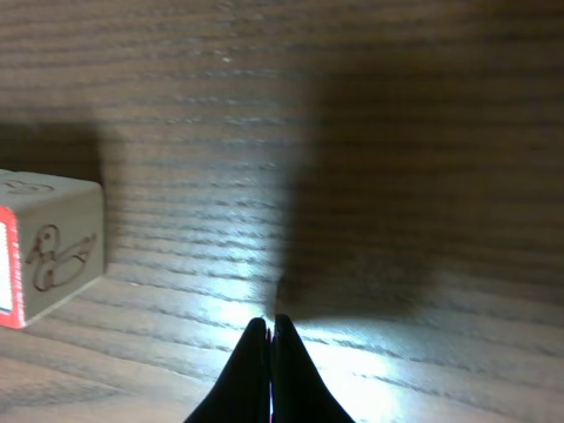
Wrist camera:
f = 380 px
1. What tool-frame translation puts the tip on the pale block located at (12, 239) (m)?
Left: 0.054 meters; up: 0.031 meters; back: 0.000 meters.
